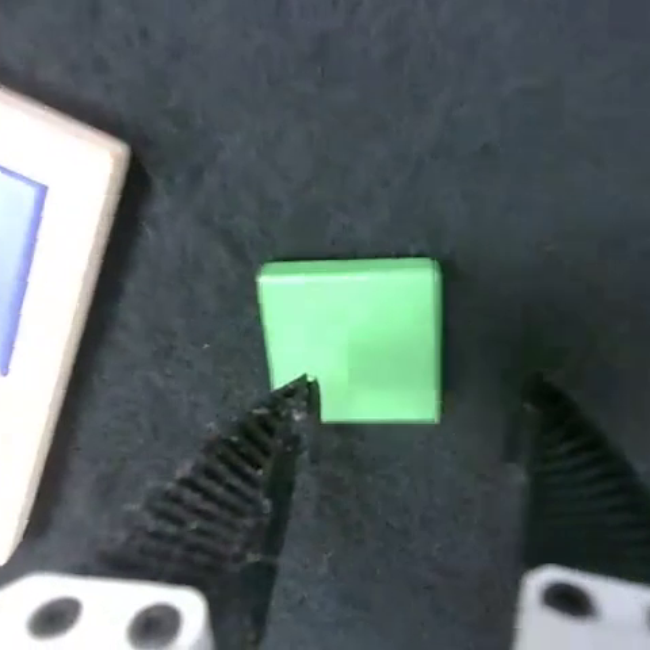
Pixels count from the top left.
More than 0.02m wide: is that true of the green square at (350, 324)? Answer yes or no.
yes
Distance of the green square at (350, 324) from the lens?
0.128m
